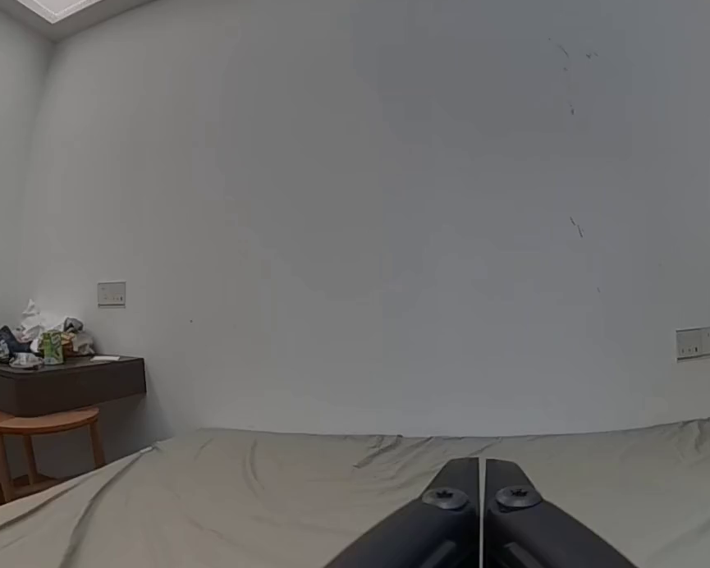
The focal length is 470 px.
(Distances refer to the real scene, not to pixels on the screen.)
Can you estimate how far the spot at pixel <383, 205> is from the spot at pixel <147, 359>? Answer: 44.3 inches.
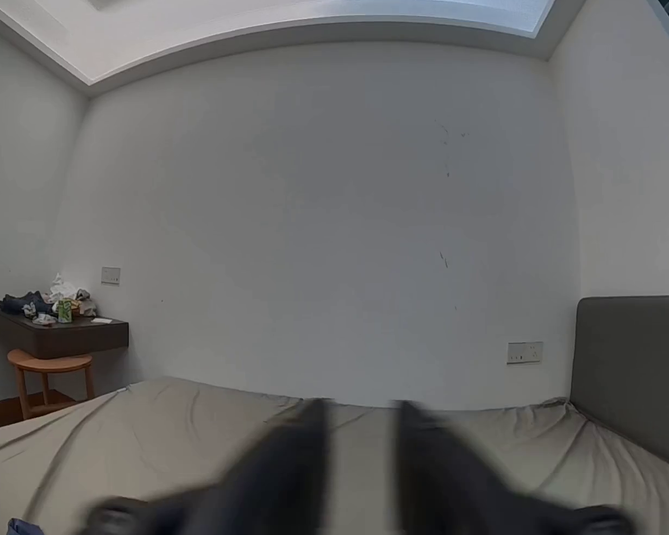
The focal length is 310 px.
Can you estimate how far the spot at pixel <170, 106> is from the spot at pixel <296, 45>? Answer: 33.3 inches.
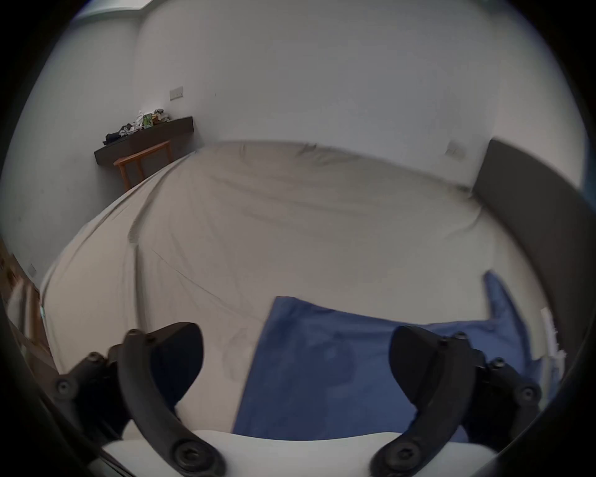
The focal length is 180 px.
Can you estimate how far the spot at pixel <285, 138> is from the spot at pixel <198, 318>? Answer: 46.7 inches.
